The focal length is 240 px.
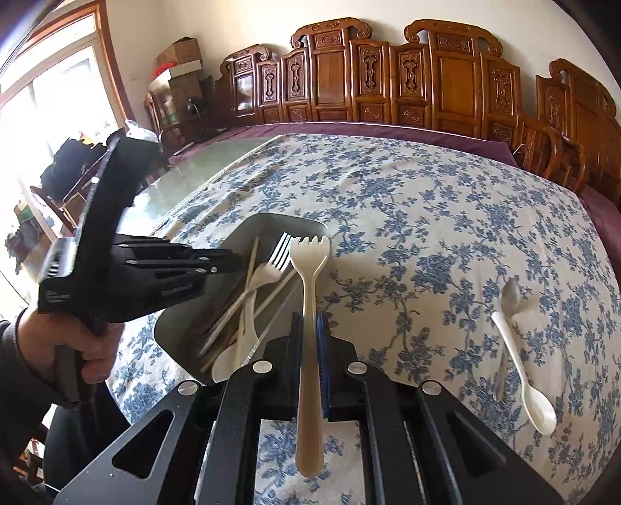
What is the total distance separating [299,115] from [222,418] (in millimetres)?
1599

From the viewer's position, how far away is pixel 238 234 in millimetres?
298

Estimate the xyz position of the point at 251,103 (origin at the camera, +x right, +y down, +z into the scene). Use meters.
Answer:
(-0.426, -1.164, 1.444)

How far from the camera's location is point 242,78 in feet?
4.44

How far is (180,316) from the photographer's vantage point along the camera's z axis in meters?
0.24

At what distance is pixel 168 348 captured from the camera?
8.28 inches

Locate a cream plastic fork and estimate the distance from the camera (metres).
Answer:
(309, 272), 0.156 metres

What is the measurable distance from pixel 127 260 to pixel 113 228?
0.142 ft

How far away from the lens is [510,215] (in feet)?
0.99

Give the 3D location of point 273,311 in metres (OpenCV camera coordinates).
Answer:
(-0.040, 0.055, 0.261)

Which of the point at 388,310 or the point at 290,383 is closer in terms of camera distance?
the point at 290,383

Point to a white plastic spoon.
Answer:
[520, 361]

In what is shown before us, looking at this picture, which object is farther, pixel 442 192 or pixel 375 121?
pixel 375 121

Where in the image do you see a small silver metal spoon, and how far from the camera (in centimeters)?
(510, 297), 20.2 centimeters

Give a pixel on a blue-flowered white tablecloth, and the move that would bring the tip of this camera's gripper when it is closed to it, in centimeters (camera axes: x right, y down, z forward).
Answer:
[427,217], offset (17.8, -10.4, 19.8)

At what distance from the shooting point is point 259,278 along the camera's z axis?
26.8 centimetres

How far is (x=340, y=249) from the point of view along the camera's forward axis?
12.37 inches

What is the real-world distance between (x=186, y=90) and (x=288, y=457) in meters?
2.23

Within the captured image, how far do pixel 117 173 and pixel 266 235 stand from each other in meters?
0.24

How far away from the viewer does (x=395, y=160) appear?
1.558 ft

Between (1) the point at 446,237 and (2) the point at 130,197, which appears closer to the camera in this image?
(2) the point at 130,197
